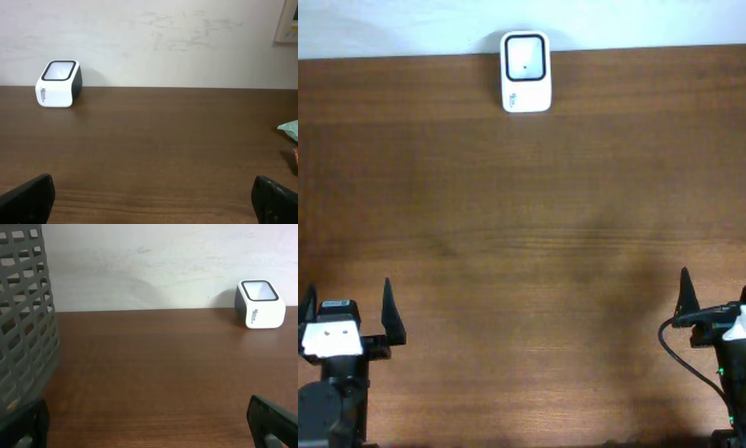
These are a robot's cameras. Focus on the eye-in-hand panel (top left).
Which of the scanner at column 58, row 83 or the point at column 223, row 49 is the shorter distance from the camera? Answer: scanner at column 58, row 83
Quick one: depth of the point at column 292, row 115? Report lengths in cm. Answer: 48.1
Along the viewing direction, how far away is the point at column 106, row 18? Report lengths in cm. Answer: 54.1
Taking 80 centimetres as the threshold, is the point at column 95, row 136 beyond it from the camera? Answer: no
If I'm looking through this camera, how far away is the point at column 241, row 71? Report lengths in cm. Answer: 59.9
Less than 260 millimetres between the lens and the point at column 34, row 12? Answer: no
